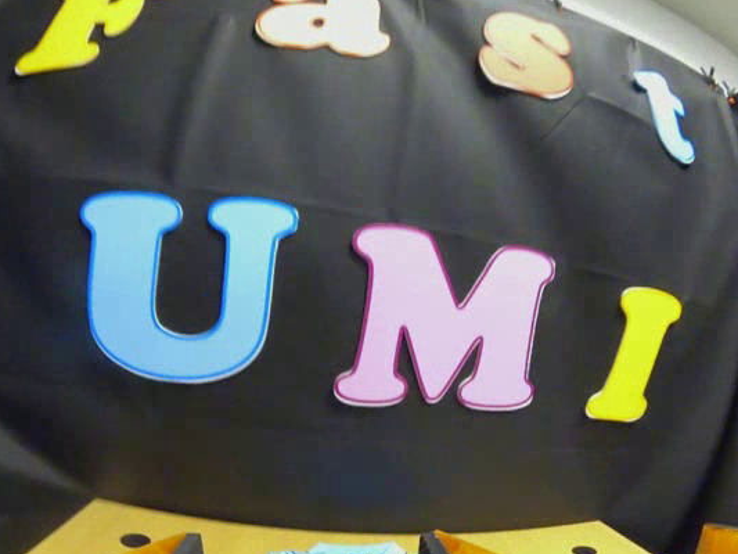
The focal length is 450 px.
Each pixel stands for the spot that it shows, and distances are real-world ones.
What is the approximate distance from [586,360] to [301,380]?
1.683 feet

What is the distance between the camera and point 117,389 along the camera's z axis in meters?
0.605

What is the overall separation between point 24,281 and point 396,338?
61.7 centimetres

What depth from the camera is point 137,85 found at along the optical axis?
2.069 ft

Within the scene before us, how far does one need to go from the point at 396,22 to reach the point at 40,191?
2.296ft

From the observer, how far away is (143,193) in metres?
0.626

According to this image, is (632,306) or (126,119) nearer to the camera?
(126,119)

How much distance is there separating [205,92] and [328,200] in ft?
0.976

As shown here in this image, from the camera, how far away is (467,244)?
704 millimetres

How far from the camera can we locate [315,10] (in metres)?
0.683

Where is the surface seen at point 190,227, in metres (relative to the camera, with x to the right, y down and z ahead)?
(-0.265, -0.090, 0.635)

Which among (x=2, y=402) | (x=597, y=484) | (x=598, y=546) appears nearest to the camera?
(x=2, y=402)

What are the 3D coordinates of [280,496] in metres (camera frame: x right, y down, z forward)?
(-0.148, 0.424, 0.674)

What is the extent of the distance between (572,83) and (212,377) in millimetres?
904

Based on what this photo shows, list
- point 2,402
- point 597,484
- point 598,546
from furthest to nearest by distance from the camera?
point 597,484 → point 598,546 → point 2,402

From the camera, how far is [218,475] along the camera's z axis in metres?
0.654

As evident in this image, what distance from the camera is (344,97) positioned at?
68.0 cm

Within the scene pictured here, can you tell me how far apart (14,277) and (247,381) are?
0.445m

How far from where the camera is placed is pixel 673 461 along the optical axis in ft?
2.600

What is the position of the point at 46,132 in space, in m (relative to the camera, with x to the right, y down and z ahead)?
(-0.544, -0.316, 0.596)

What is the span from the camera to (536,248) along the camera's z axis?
725 mm

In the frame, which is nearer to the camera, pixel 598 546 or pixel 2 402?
pixel 2 402

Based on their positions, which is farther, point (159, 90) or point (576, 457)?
point (576, 457)
